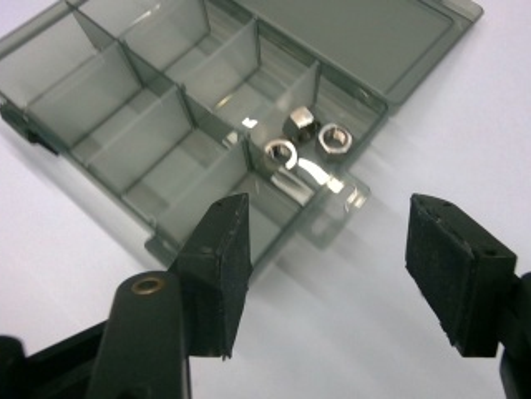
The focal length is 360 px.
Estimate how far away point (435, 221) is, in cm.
8.4
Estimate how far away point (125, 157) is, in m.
0.196
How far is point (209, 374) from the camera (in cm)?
18.4
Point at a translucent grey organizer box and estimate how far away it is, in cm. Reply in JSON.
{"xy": [98, 95], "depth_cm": 21.6}
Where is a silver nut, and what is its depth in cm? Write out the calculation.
Pixel: (301, 127)
Opposite edges: (289, 138), (312, 114)
Size in pixels = √((312 − 289)² + (138 − 114)²) = 33 px
Actual size ≈ 2.0 cm
Distance from the camera = focal length × actual size / size in pixels = 360 × 2.0 / 33 = 21.8 cm
